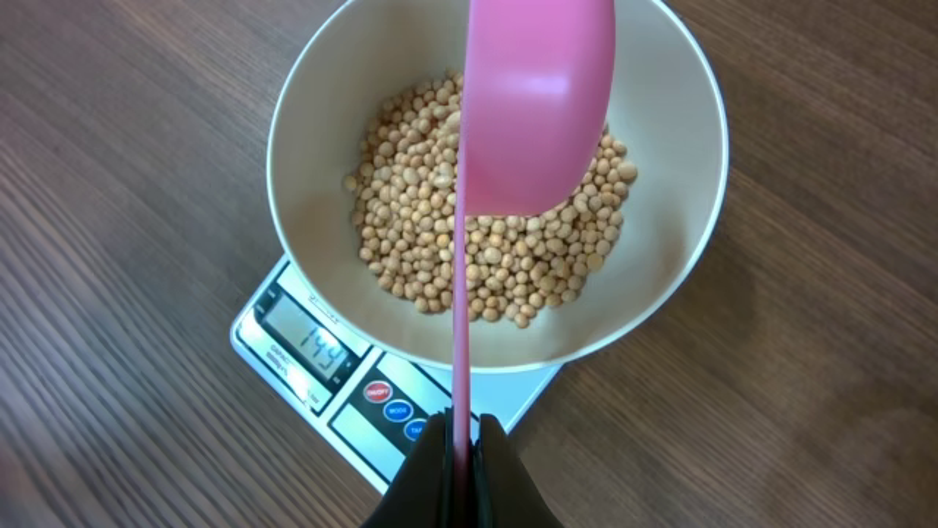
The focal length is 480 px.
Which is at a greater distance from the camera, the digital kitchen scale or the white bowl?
The digital kitchen scale
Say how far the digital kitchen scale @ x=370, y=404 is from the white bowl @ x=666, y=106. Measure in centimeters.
19.4 cm
